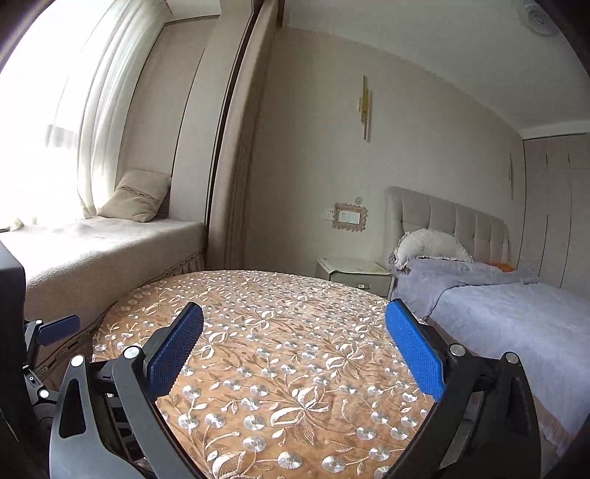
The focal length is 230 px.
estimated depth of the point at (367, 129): 1.60 m.
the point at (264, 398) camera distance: 0.25 m.
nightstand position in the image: (353, 272)
